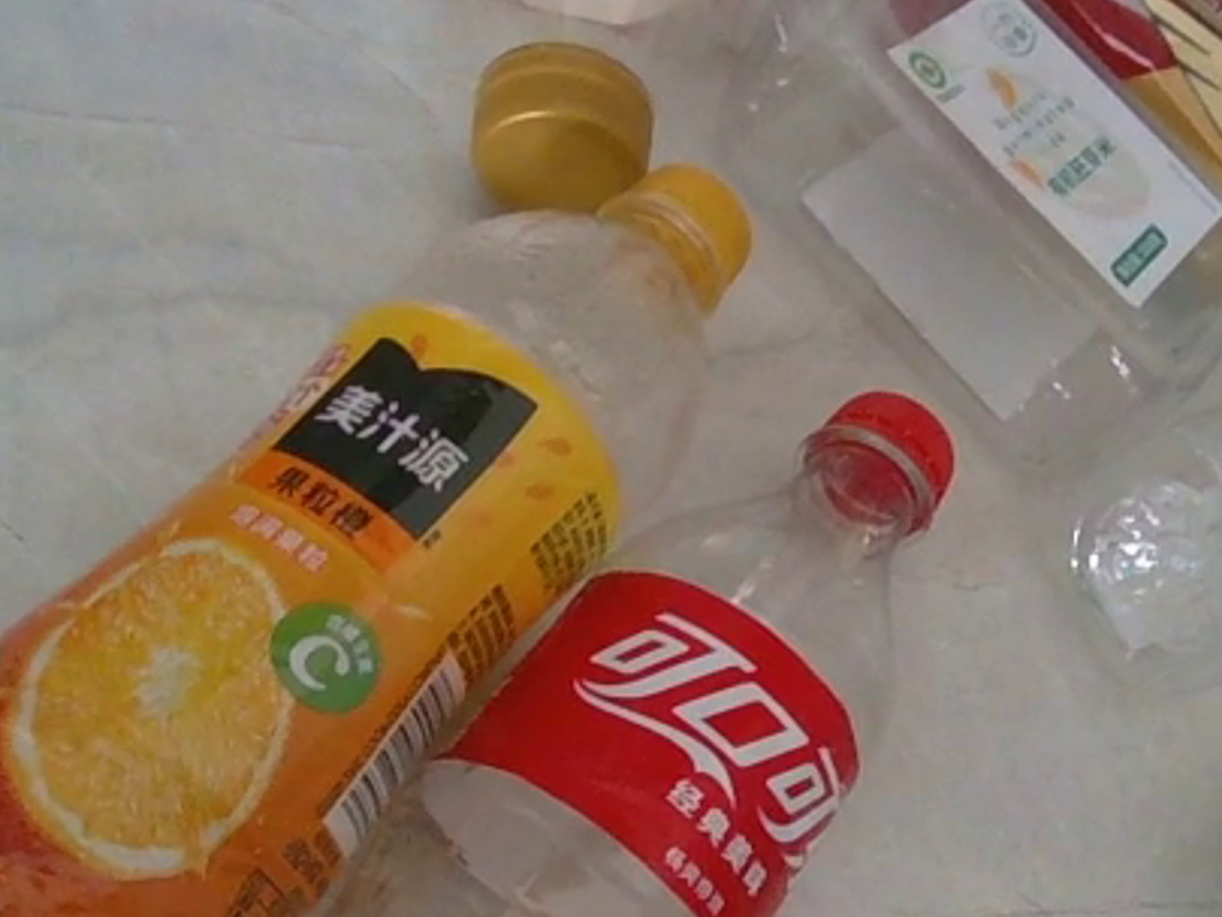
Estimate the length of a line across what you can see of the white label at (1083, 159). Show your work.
Physical size ≈ 8.7 cm
Edge pixels: (944, 13), (1181, 262)
Size in pixels = √((1181 − 944)² + (262 − 13)²) = 344 px
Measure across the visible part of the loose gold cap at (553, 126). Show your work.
Physical size ≈ 3.9 cm
Edge pixels: (472, 126), (653, 126)
Size in pixels = 653 − 472 = 181 px
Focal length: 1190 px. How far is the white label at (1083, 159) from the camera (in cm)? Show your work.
Distance = focal length × physical size ÷ size in pixels = 1190 × 8.7 ÷ 344 = 30.1 cm
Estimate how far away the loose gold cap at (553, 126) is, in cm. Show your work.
Distance = focal length × physical size ÷ size in pixels = 1190 × 3.9 ÷ 181 = 25.6 cm
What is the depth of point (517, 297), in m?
0.201
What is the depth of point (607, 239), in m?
0.217
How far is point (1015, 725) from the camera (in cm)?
28.6
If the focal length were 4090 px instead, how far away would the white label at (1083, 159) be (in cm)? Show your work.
Distance = focal length × physical size ÷ size in pixels = 4090 × 8.7 ÷ 344 = 103.4 cm
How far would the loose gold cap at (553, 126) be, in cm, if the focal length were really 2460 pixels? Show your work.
Distance = focal length × physical size ÷ size in pixels = 2460 × 3.9 ÷ 181 = 53.0 cm
